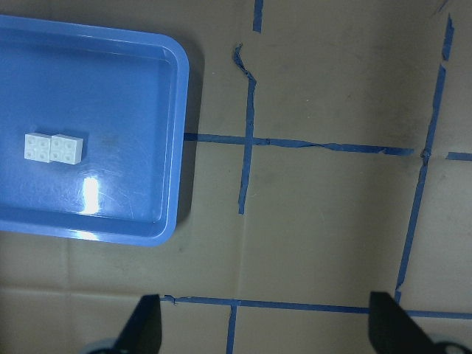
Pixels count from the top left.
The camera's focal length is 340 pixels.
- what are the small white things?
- They look like two small white blocks sitting side by side.
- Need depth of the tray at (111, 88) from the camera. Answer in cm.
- The tray at (111, 88) appears at a camera distance of 43.4 centimetres.
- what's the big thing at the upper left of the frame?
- a blue tray
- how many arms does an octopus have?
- An octopus has eight arms.
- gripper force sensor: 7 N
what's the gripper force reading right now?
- The gripper force sensor reads 7 N.
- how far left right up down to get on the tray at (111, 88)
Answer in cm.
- Depth aside, aligning with the tray at (111, 88) needs a move of 17.3 centimetres left and 14.6 centimetres up.
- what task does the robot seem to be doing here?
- It looks like picking up small objects or placing them in a container, though the photo doesn't show which.
